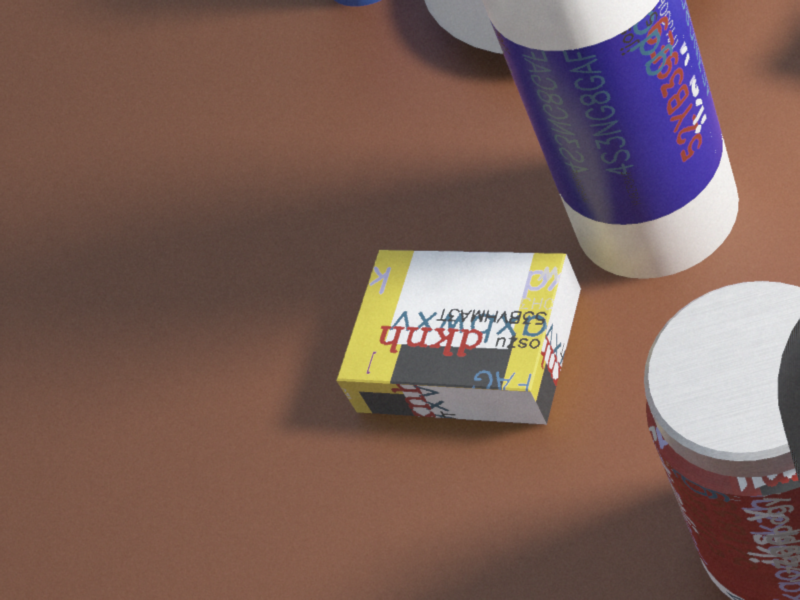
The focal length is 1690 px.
Question: The box @ [461, 335]: how wide?
Answer: 9.5 cm

Question: What's the depth of the box @ [461, 335] in this frame?
Answer: 73.7 cm

